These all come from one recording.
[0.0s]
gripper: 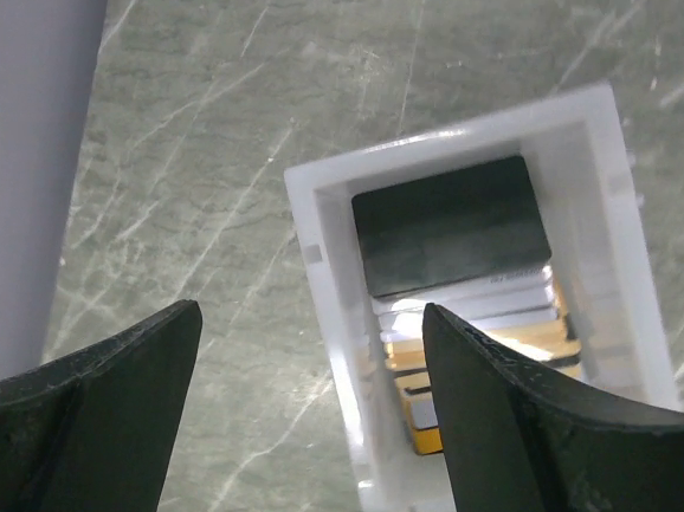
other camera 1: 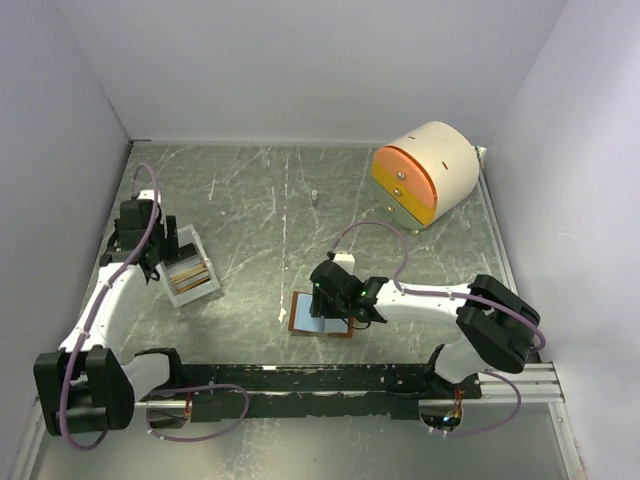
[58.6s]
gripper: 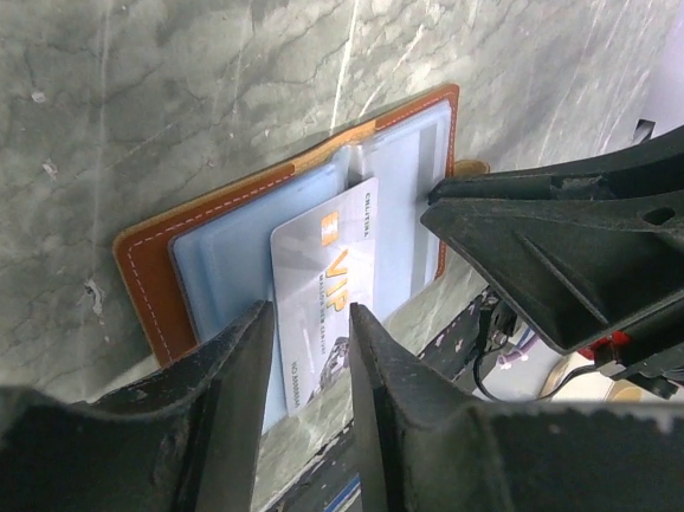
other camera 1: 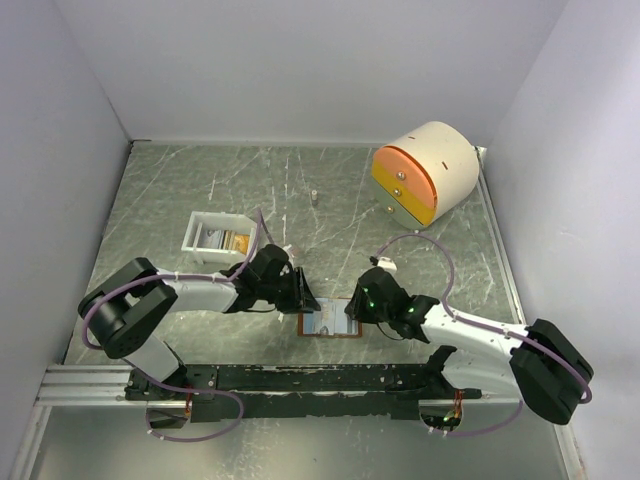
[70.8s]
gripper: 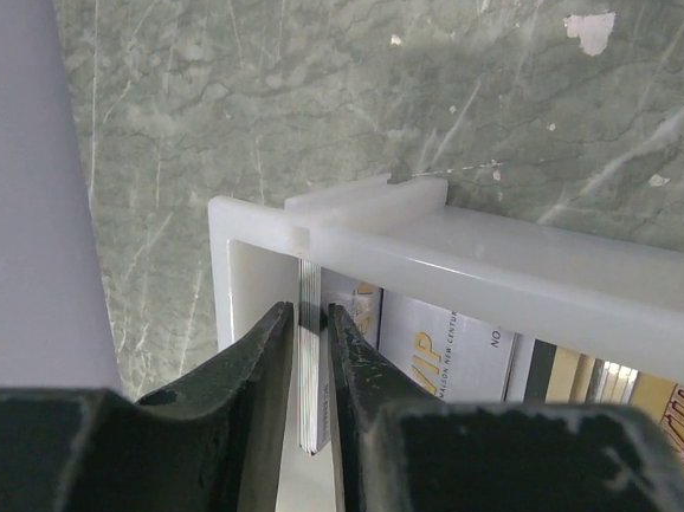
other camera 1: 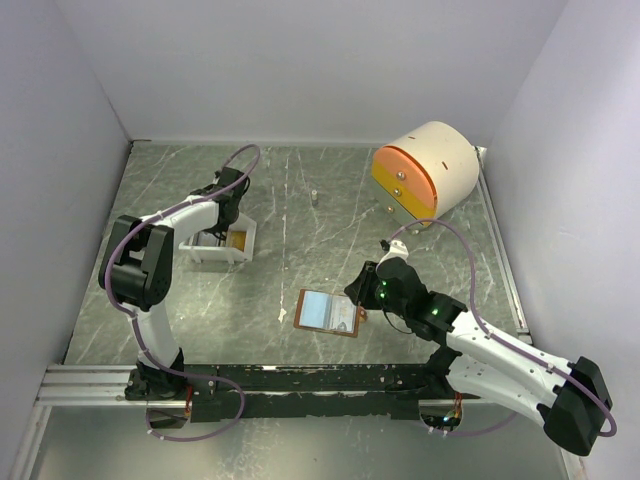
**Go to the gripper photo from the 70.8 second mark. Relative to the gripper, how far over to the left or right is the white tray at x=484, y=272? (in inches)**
Roughly 1.3 inches right for the white tray at x=484, y=272.

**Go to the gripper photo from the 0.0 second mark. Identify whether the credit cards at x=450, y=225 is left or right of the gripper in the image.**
Right for the credit cards at x=450, y=225.

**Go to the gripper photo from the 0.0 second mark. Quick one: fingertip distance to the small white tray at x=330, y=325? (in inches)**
Roughly 1.4 inches.

